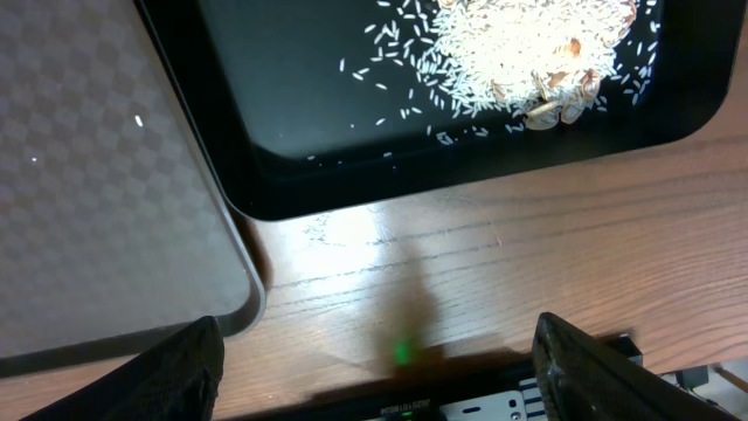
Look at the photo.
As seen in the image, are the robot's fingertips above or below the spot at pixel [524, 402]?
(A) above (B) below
(A)
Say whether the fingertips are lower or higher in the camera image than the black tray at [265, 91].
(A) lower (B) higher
(A)
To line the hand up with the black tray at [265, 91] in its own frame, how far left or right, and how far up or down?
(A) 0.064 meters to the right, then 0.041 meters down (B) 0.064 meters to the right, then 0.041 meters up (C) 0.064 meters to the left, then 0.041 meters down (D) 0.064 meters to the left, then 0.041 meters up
(D)
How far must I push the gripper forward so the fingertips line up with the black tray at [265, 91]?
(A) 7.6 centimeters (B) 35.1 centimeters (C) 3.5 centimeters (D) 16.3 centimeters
(D)
